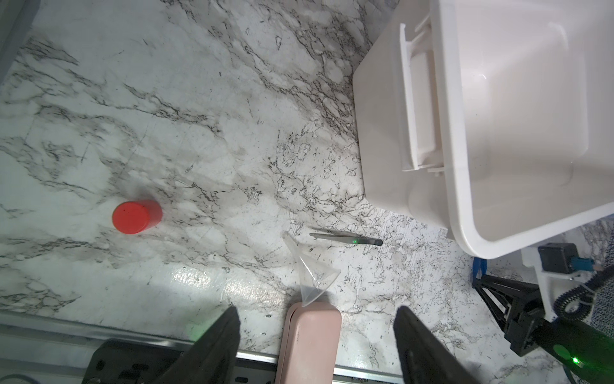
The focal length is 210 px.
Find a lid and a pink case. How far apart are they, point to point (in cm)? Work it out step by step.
Lid: pixel (131, 215), depth ≈ 20.1 cm
Pink case: pixel (312, 328), depth ≈ 26.3 cm
Gap in the image plane ≈ 21.7 cm
Depth gap = 26.3 - 20.1 = 6.2 cm
Straight-line distance = √(gap in the image plane² + depth gap²) = √(21.7² + 6.2²) = 22.6 cm
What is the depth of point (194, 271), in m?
0.25
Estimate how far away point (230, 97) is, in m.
0.26
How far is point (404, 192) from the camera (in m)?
0.22
